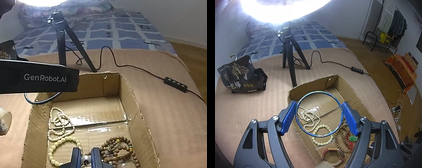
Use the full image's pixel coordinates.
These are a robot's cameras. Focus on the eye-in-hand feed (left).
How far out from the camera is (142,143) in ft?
0.668

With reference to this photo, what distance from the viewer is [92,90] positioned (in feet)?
1.068

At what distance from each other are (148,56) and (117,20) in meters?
0.602

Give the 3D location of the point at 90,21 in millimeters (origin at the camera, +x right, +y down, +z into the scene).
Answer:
(-82, -455, 997)

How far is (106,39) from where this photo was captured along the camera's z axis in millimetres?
683

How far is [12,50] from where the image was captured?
33.2 cm

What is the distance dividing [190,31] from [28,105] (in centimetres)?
181.5

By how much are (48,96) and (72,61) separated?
218 millimetres

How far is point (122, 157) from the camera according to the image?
0.699 ft

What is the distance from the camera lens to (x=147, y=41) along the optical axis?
2.180 ft

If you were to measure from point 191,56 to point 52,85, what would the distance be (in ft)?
5.140

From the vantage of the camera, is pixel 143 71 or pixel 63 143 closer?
pixel 63 143

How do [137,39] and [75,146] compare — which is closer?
[75,146]

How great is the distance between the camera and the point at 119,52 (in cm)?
53.1

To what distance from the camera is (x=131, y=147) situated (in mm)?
229

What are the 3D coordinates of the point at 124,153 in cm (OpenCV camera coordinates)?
(3.7, 11.2, 22.2)

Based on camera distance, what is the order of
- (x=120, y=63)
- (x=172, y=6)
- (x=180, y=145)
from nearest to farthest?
(x=180, y=145)
(x=120, y=63)
(x=172, y=6)

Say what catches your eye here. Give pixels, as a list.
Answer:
- brown wooden bead strand (119, 146)
- small silver bead (86, 161)
